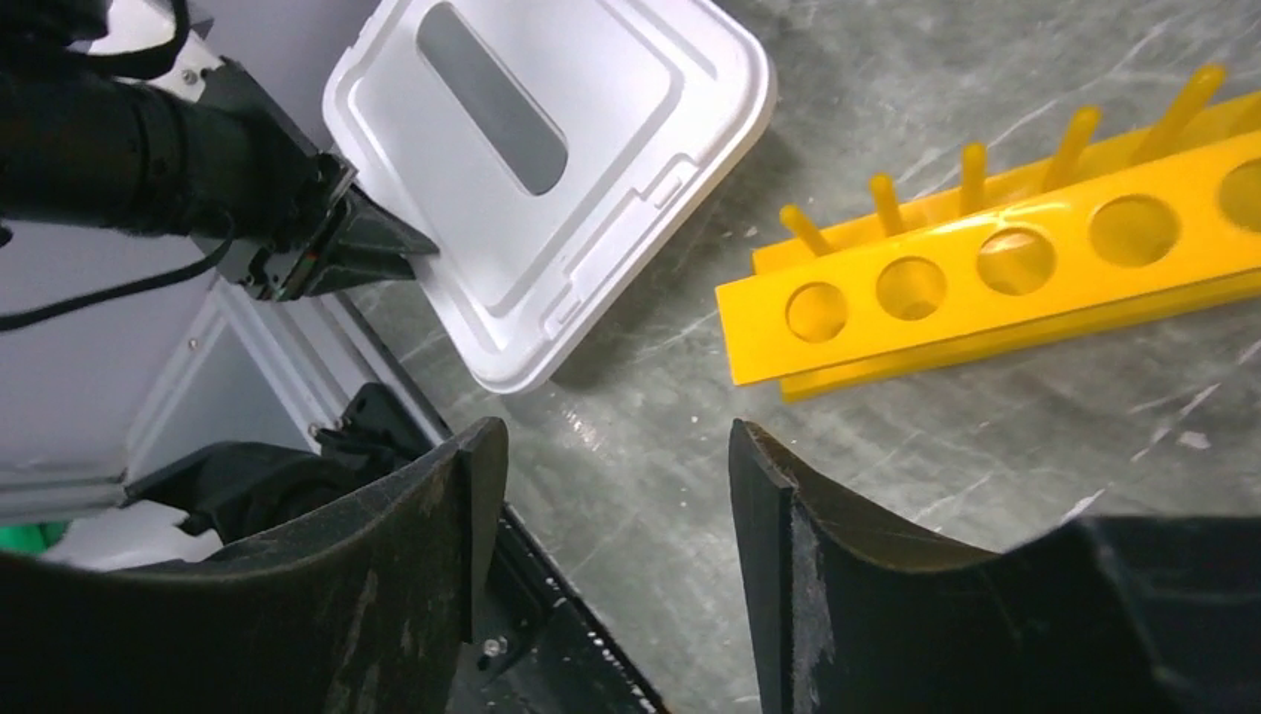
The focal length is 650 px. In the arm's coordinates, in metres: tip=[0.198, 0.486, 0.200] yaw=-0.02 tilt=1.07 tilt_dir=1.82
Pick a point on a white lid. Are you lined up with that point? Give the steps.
White lid: pixel (544, 122)
Going straight down, the gripper lands at: (799, 440)
Error right in the picture ≈ -0.115 m
Error up in the picture ≈ 0.165 m
Picture right, in the arm's axes = (cos(yaw), sin(yaw)) = (cos(-0.02), sin(-0.02)) = (1.000, -0.020)
Picture up, in the arm's axes = (-sin(yaw), cos(yaw)) = (0.020, 1.000)
Move = error right × picture right + error up × picture up = -0.115 × (1.000, -0.020) + 0.165 × (0.020, 1.000) = (-0.112, 0.167) m
Goal = tip + move = (0.198, 0.486) + (-0.112, 0.167) = (0.086, 0.653) m
Length of the move = √((-0.112)² + 0.167²) = 0.201 m
Lined up (within 0.02 m)? 0.201 ≥ 0.02, so no
